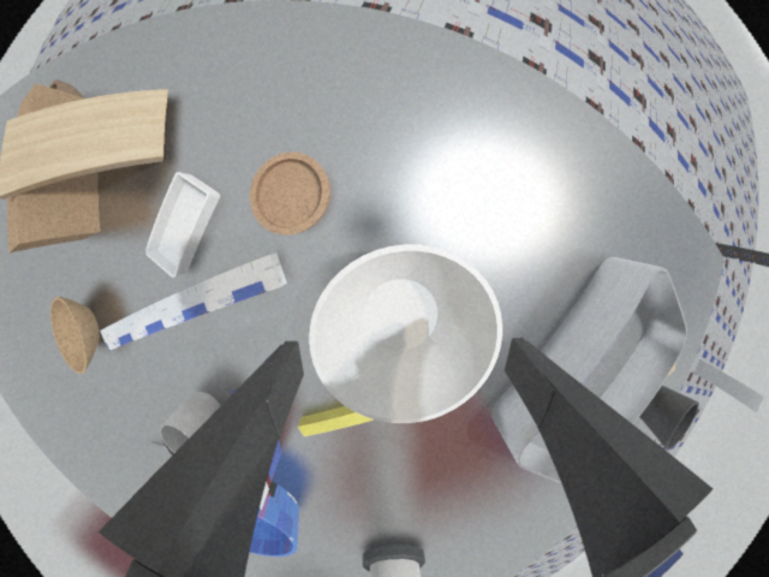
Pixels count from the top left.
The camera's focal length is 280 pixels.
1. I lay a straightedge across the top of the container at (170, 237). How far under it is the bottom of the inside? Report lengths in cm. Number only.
1.4
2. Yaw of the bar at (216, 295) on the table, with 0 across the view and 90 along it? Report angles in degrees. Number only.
17
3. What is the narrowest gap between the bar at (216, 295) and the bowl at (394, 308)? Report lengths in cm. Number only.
4.0
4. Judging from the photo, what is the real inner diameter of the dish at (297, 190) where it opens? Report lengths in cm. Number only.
4.4
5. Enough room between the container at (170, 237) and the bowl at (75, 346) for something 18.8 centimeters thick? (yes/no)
No.
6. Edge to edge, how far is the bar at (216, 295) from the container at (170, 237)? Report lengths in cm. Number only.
1.1
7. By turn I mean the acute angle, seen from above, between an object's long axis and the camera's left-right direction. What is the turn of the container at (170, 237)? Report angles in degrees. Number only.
56
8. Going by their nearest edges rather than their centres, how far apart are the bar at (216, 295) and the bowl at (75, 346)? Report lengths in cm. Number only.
1.5
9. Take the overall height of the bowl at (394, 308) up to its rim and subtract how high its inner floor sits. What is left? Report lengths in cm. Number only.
4.8
